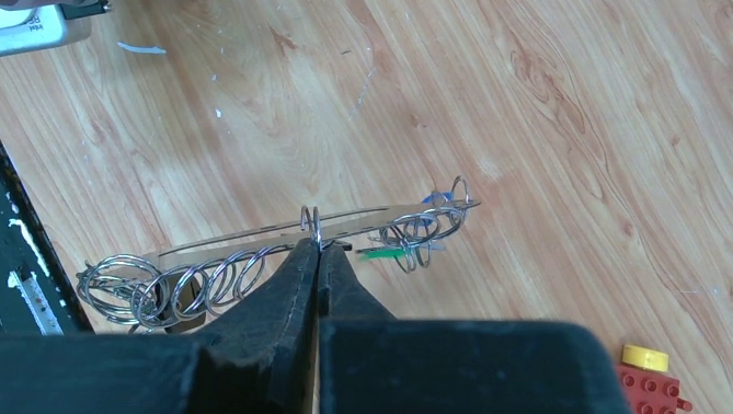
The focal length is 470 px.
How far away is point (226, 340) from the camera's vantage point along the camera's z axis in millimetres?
74

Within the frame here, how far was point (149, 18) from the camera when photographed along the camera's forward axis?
324 millimetres

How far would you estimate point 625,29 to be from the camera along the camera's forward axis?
385 millimetres

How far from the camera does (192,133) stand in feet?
1.052

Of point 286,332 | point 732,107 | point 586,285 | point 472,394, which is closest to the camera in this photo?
point 472,394

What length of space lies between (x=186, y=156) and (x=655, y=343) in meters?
0.368

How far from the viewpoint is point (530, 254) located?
352 millimetres

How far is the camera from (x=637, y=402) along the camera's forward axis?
1.053ft

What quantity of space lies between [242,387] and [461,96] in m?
0.335

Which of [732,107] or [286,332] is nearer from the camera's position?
[286,332]

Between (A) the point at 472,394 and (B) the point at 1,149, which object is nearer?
(A) the point at 472,394

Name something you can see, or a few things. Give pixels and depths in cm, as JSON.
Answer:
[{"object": "red-yellow brick", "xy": [652, 393], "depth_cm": 32.4}]

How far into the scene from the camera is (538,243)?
35.4cm

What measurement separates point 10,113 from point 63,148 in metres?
0.043

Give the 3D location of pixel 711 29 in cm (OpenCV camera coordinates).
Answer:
(28.5, -14.7, 39.9)

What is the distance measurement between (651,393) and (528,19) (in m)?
0.283

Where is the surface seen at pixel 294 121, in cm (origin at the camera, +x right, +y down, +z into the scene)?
(-5.2, -6.2, 33.3)

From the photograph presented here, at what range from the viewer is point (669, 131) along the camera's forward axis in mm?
382
